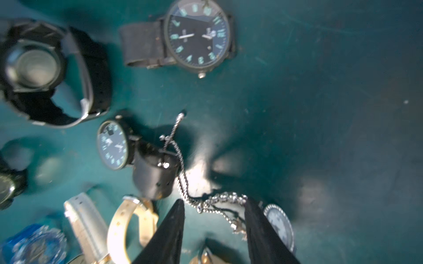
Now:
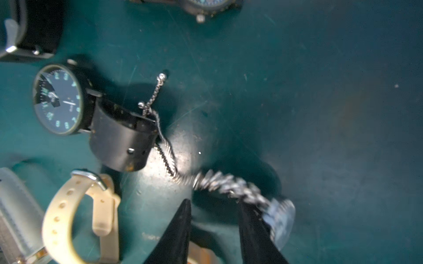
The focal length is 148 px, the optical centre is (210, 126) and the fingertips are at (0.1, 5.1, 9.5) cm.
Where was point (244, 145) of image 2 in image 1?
[253, 169]
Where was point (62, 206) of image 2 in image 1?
[118, 223]
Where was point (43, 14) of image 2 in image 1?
[101, 88]
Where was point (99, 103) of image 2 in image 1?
[137, 145]
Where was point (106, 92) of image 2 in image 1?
[142, 135]
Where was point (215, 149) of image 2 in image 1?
[228, 174]
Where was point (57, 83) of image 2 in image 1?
[110, 133]
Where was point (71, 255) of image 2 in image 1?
[126, 261]
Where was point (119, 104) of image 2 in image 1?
[151, 142]
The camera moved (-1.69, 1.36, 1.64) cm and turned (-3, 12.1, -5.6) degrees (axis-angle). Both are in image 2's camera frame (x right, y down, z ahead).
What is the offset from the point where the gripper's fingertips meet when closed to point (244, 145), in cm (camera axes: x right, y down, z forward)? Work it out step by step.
In image 1: (253, 169)
Lens distortion: small
Corrected for the turn = (253, 169) rotated by (3, -12.1, 5.6) degrees = (217, 162)
Parallax in x = 217 − 244 = -27 px
Pixels from centre = 217 − 210 = 7 px
Depth = (focal length × move right − pixels from centre × move ahead) ÷ parallax = (148 × (-1.69) − 7 × 1.64) ÷ (-27) = (-250.12 − 11.48) ÷ (-27) = -261.6 ÷ (-27) = 9.7 cm
Right of the camera = (x − centre x) × depth ÷ focal length = (244 − 210) × 9.7 ÷ 148 = 2.2 cm
Down from the camera = (y − centre y) × depth ÷ focal length = (145 − 126) × 9.7 ÷ 148 = 1.2 cm
From the fingertips = (right, down, depth) − fingertips = (2.2, 1.2, 9.7) − (0.1, 5.1, 9.5) = (2.1, -3.9, 0.2) cm
Between the fingers? no
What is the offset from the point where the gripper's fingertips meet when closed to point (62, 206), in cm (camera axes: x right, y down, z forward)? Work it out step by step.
In image 1: (118, 223)
Lens distortion: small, but non-square pixels can throw off triangulation
Depth ≈ 7.6 cm
Right of the camera ≈ -7.6 cm
Down from the camera ≈ 3.8 cm
From the fingertips = (right, down, depth) − fingertips = (-7.6, 3.8, 7.6) − (0.1, 5.1, 9.5) = (-7.7, -1.3, -1.9) cm
Between the fingers? no
